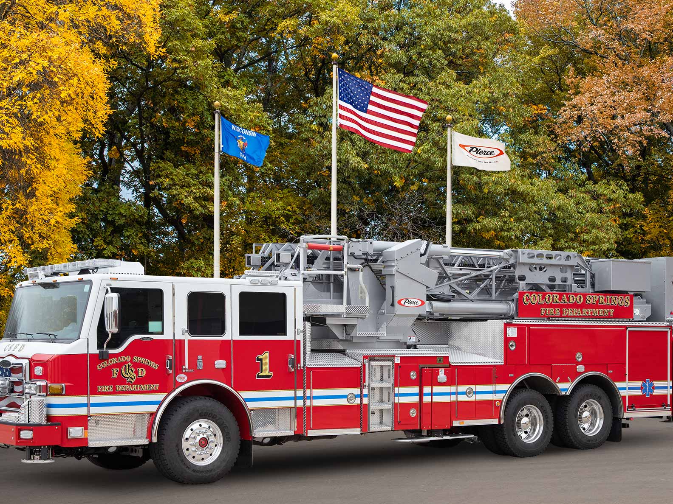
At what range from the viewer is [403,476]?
39.7 feet

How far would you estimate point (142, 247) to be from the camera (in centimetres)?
2929

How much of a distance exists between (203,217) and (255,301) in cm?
1940

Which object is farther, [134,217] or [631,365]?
[134,217]

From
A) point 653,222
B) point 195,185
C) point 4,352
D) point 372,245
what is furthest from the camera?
point 653,222

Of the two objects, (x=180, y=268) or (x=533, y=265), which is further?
(x=180, y=268)

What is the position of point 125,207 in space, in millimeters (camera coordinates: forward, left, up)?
(28912, 6683, 1408)

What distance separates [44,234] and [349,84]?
977 cm

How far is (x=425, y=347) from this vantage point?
14.0 m

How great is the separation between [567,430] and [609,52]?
26.1 metres

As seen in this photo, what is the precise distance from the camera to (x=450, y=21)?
3072cm

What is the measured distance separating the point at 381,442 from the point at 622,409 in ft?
13.3

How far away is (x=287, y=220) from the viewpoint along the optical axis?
31.4 meters

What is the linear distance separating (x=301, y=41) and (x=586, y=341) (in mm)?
19969

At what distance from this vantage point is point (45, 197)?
2275 cm

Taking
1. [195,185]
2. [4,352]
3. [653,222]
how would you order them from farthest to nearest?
[653,222]
[195,185]
[4,352]

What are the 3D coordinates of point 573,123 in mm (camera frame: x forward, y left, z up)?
(35906, -9289, 5044)

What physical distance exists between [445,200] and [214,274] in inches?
623

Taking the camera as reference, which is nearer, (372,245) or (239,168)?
(372,245)

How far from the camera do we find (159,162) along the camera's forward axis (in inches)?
1150

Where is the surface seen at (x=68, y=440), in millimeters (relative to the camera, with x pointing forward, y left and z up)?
(10140, 2963, -2083)

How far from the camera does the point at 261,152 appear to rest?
788 inches

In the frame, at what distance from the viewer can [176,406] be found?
11.0 m
